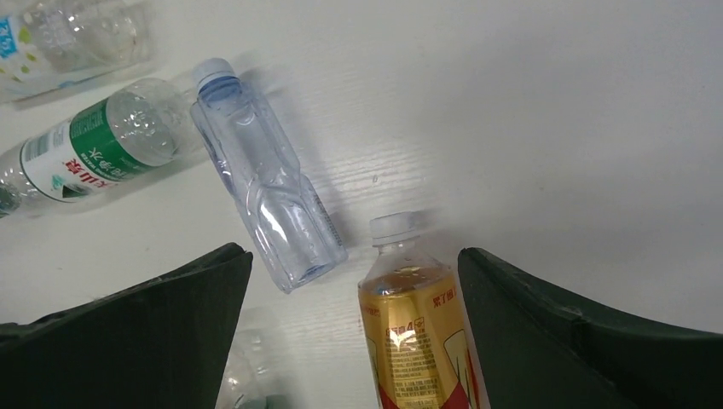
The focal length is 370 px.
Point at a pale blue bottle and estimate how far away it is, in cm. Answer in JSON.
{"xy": [285, 216], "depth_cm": 27.3}
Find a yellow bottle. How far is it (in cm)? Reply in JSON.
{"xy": [410, 302], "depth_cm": 21.5}
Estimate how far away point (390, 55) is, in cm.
27.7
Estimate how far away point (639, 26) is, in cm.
23.8
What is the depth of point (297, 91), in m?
0.295
